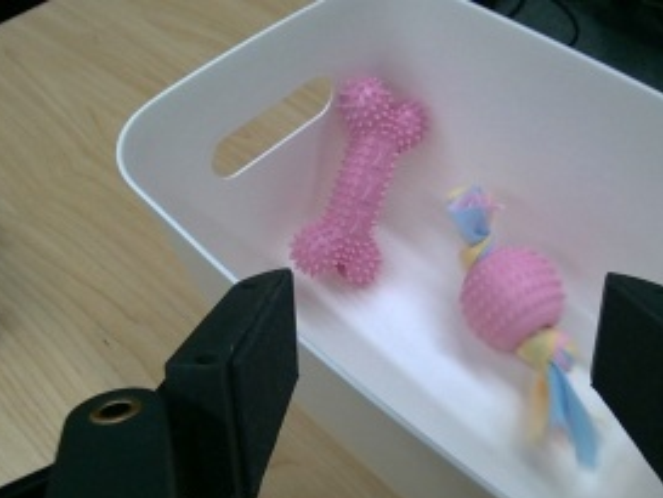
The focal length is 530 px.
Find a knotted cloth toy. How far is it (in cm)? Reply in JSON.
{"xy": [511, 292], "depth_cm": 26.9}
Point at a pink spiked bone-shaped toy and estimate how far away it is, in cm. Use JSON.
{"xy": [333, 244], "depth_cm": 30.3}
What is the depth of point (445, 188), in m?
0.35
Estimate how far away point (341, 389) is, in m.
0.17
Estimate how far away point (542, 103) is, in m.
0.27
